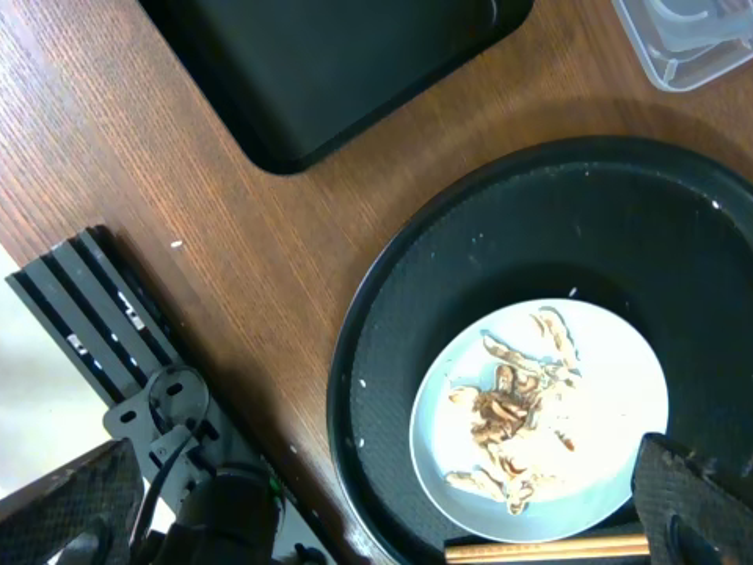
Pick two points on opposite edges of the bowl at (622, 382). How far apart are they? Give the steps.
Real span ≈ 18.8 cm
Edges: (476, 534), (595, 306)
Span in pixels = sqrt((595 - 476)^2 + (534 - 306)^2) = 257 px
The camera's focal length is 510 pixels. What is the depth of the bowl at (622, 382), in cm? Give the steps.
Distance from the camera = focal length * real span / span in pixels = 510 * 18.8 / 257 = 37.3 cm
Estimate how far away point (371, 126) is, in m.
0.33
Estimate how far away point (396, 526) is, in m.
0.38
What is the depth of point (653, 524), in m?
0.09
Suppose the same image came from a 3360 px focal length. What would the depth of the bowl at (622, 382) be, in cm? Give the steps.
Distance from the camera = focal length * real span / span in pixels = 3360 * 18.8 / 257 = 245.8 cm
